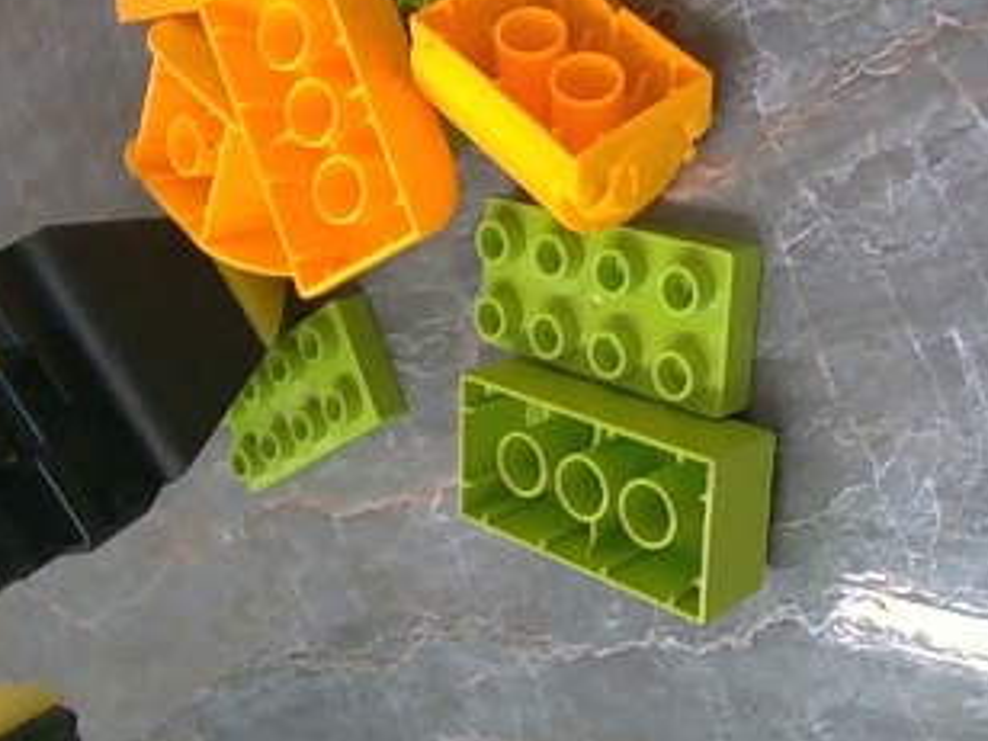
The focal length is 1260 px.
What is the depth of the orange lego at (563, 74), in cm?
23.0
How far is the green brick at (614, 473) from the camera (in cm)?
24.6
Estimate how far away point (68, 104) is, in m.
0.387
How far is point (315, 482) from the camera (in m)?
0.330
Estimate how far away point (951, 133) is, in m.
0.202
